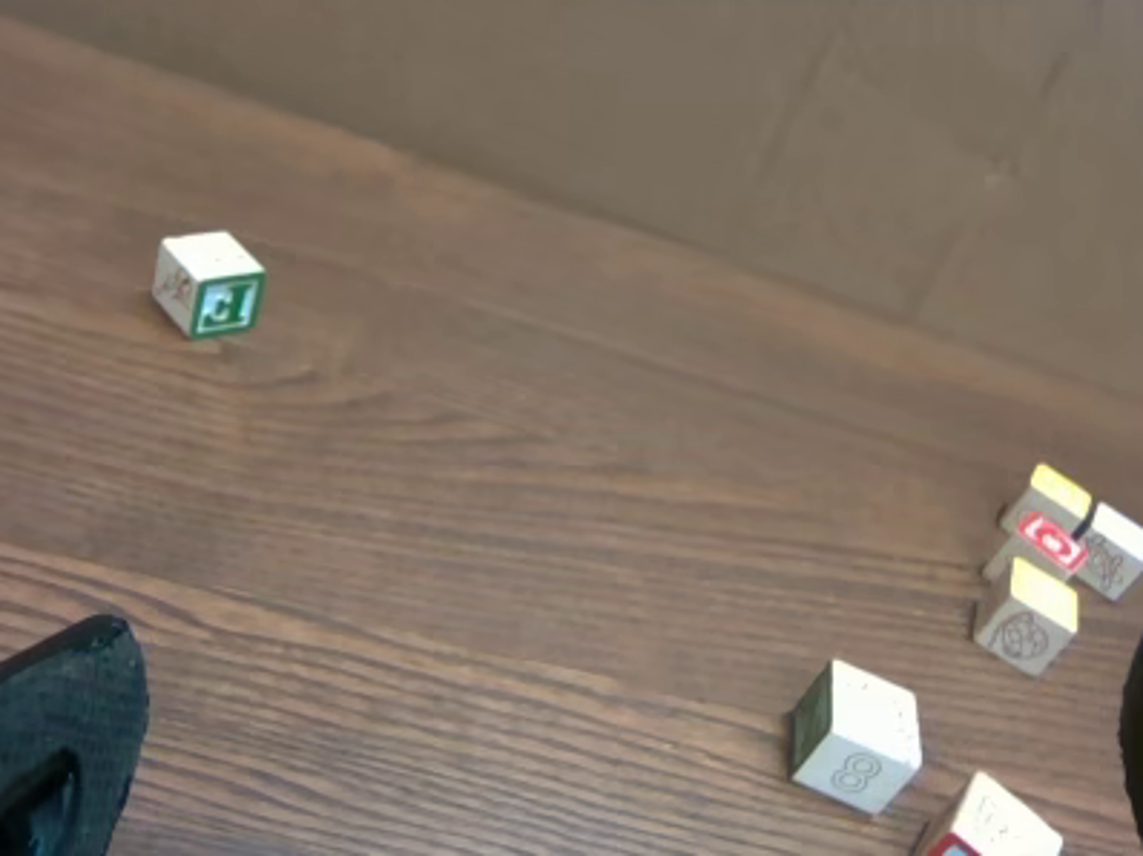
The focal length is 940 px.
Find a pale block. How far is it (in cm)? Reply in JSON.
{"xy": [1118, 541], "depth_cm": 45.4}
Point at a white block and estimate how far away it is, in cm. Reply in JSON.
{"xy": [1029, 601], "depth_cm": 38.2}
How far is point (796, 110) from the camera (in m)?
0.597
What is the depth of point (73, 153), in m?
0.450
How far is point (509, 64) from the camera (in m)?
0.582
